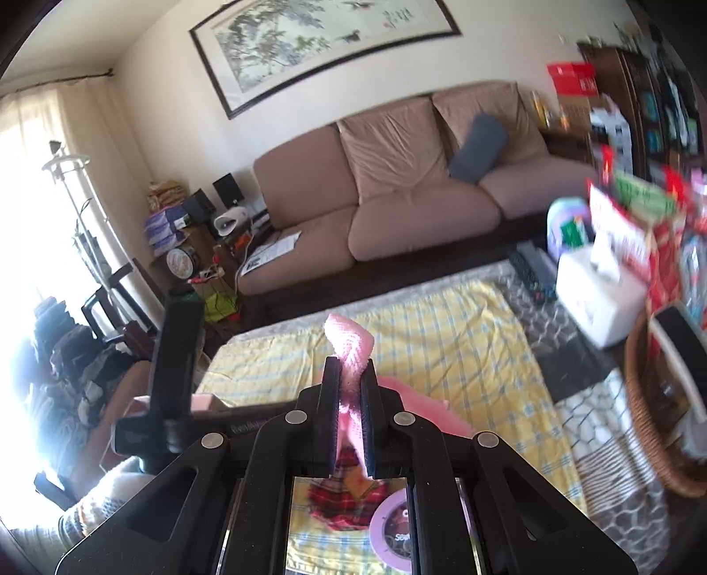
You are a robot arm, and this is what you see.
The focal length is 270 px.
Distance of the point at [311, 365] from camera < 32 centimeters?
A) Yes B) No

B

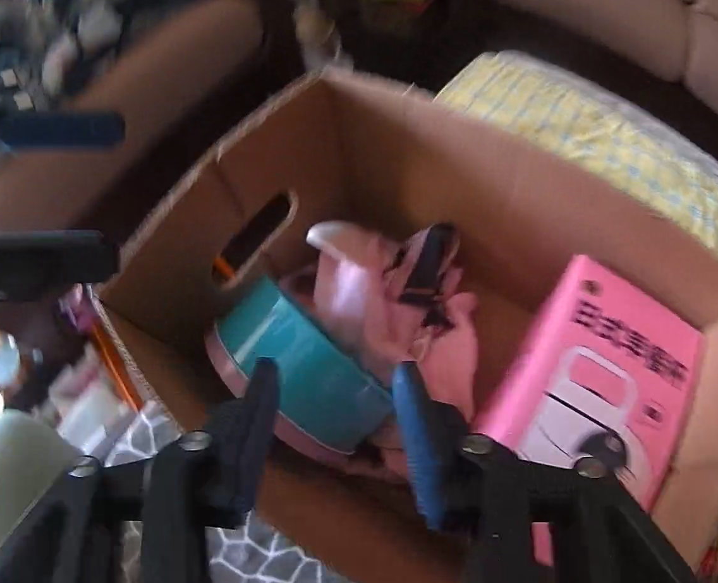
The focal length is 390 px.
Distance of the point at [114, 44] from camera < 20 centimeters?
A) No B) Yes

A

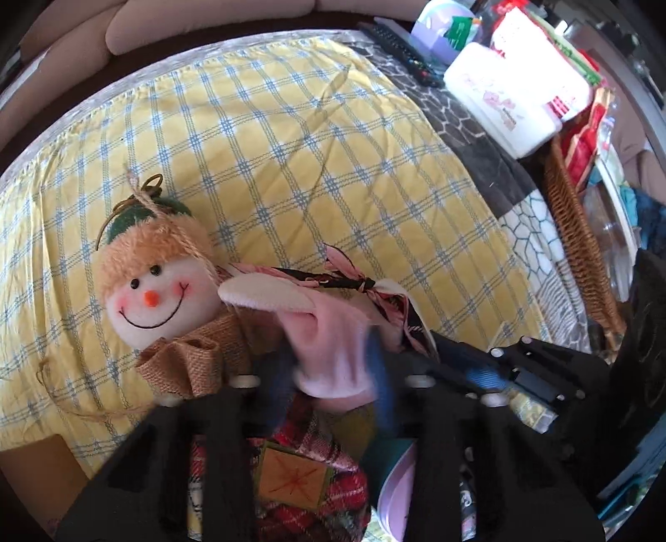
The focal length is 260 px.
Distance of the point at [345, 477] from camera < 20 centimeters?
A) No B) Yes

B

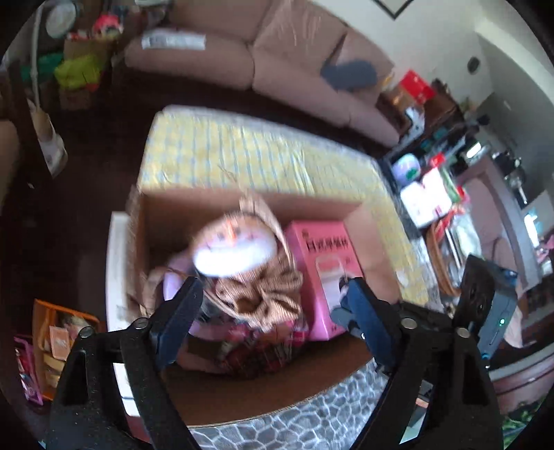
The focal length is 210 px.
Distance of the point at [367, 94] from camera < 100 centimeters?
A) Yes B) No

B

